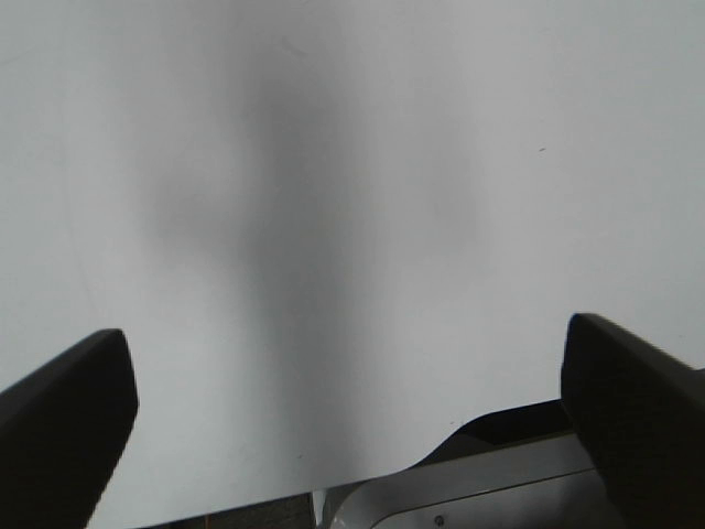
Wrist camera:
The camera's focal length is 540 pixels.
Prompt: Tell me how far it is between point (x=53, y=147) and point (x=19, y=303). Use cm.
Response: 7.4 cm

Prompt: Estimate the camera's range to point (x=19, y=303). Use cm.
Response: 25.4 cm

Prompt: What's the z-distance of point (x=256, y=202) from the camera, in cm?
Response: 26.8 cm

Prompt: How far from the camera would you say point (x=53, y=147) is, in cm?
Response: 24.7 cm

